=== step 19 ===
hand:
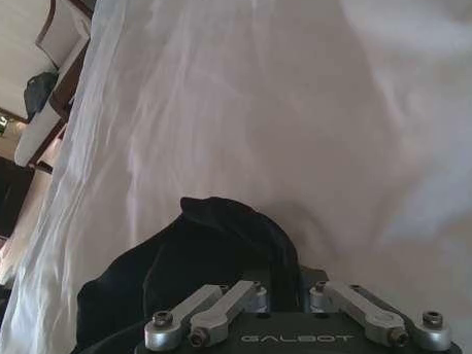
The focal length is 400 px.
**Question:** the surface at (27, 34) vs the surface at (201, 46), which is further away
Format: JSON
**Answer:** {"value": "surface at (27, 34)"}

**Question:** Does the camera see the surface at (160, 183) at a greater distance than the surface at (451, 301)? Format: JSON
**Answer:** {"value": true}

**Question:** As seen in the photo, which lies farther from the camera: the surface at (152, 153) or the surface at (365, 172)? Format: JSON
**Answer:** {"value": "surface at (152, 153)"}

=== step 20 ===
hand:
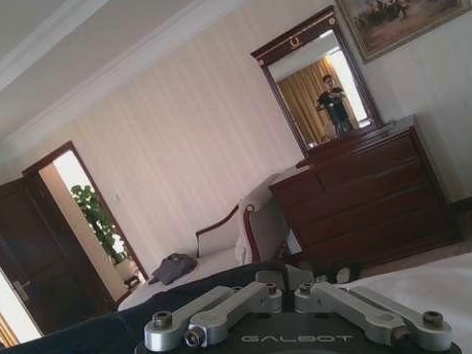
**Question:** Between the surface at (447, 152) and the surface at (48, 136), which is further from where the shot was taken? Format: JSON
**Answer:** {"value": "surface at (48, 136)"}

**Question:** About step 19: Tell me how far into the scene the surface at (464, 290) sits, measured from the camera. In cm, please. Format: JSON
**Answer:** {"value_cm": 13.9}

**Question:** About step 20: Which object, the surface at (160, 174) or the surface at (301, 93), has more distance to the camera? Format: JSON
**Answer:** {"value": "surface at (160, 174)"}

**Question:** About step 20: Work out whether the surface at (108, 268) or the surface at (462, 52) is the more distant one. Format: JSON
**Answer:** {"value": "surface at (108, 268)"}

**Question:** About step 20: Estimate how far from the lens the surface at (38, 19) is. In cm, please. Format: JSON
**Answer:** {"value_cm": 268.7}

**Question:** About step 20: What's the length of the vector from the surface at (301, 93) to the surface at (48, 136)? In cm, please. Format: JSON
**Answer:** {"value_cm": 288.7}

